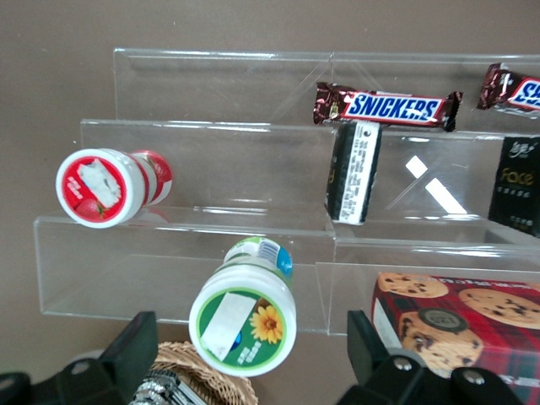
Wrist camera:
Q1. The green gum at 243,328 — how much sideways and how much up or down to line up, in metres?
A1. left: 0.01 metres / down: 0.01 metres

